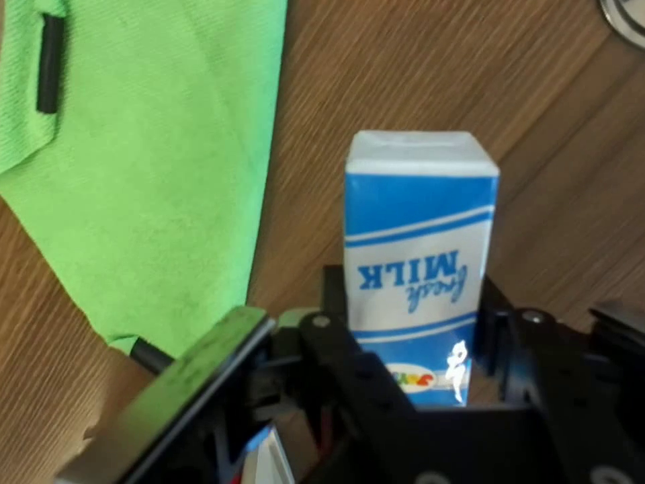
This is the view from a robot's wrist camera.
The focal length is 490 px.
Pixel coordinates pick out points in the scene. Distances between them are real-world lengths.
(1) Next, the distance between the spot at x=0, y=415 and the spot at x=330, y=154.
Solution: Looks like 30.9 centimeters.
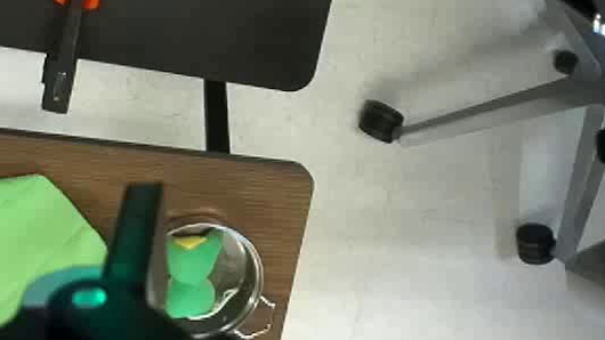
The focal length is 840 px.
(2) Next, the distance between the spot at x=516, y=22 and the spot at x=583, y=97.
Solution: Looks like 19.4 centimeters.
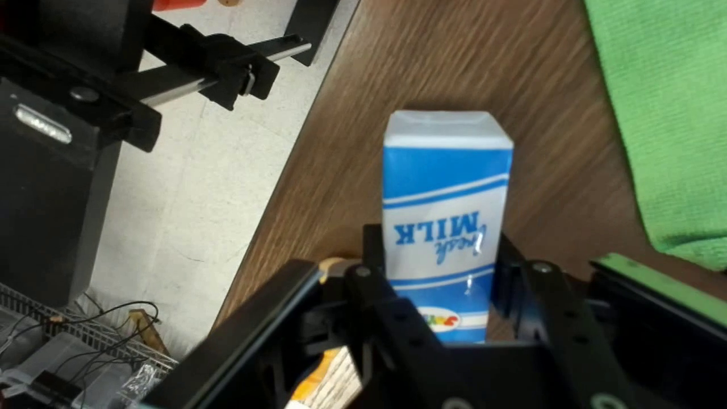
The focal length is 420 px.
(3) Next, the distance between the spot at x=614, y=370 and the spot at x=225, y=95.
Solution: Looks like 19.8 centimeters.
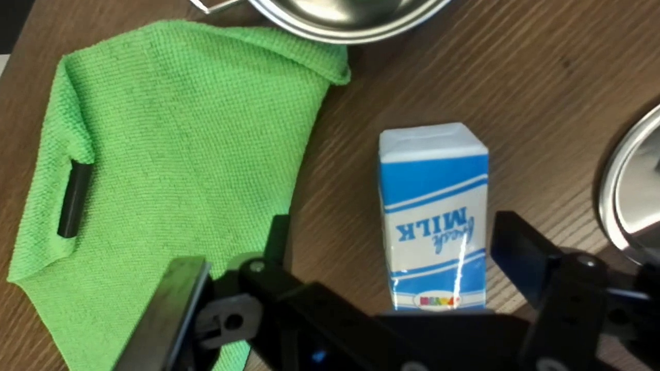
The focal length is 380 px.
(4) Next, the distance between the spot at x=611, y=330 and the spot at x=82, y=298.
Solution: Looks like 26.9 centimeters.
